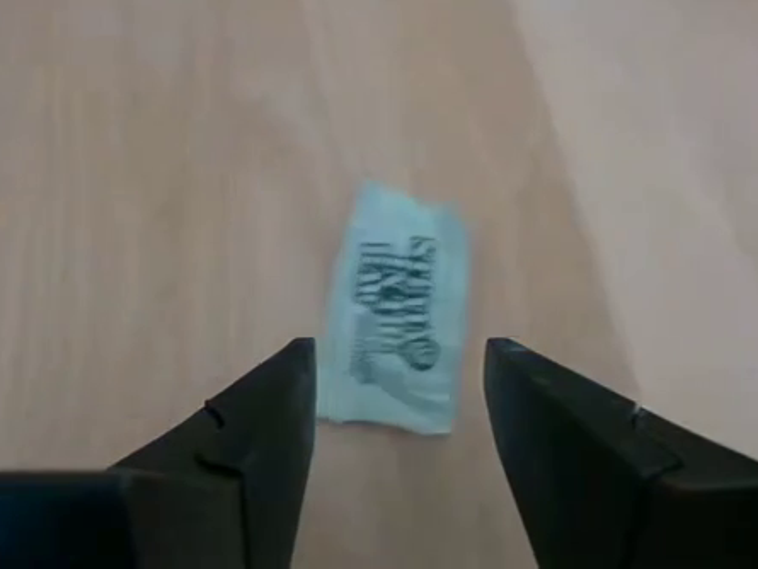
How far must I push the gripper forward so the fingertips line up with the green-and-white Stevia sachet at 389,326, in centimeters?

2.0

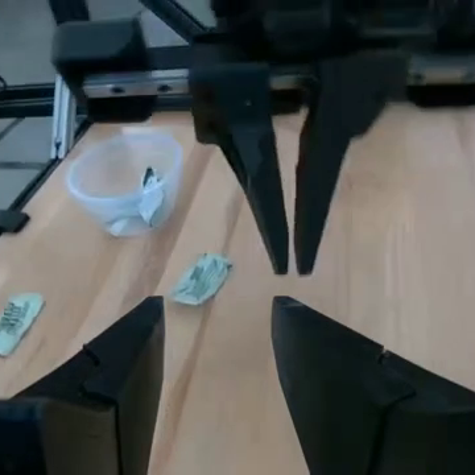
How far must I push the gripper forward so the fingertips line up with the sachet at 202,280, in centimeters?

19.7

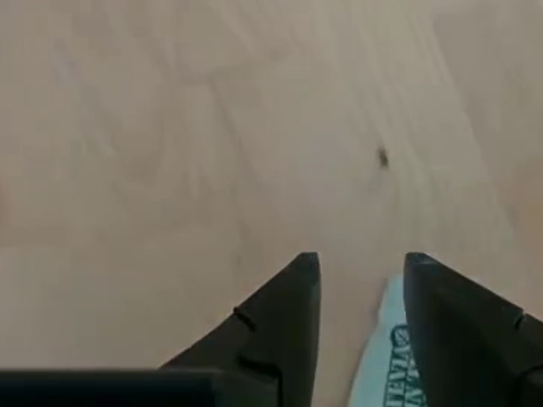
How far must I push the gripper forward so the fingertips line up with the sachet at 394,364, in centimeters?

3.1

